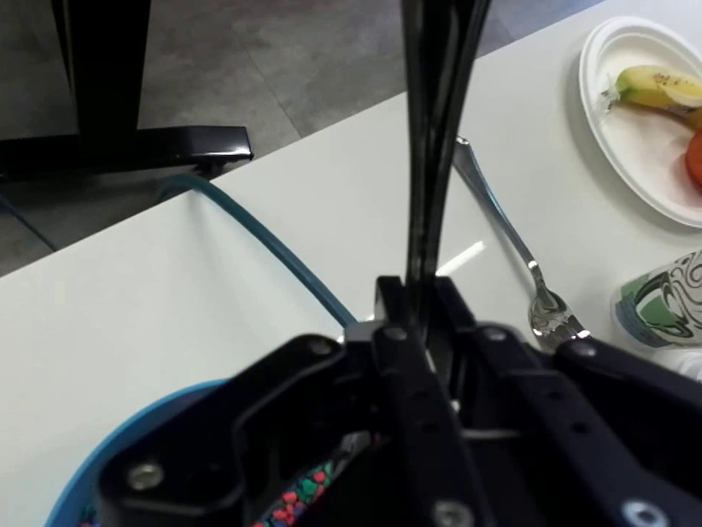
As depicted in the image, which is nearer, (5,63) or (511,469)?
(511,469)

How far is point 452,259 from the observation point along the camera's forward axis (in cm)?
41.3

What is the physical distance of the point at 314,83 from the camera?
1458 mm

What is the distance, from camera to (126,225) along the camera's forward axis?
1.047 feet

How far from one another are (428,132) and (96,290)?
240 mm

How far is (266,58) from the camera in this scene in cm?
141.7

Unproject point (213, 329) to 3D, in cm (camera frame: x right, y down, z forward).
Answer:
(-8.4, 4.0, 32.3)

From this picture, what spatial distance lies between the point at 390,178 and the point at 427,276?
0.864 feet

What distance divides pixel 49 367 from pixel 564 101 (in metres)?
0.475

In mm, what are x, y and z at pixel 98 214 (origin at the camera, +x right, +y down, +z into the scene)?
(-548, -107, 1131)

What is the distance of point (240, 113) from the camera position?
133.9 centimetres

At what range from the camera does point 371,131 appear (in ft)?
1.369

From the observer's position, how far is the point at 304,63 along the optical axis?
146.4 centimetres

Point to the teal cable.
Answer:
(276, 246)

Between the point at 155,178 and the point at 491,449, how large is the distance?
1.229 m

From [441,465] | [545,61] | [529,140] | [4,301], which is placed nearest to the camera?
[441,465]

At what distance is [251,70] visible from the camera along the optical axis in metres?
1.388

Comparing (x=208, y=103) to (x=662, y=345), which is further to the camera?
(x=208, y=103)
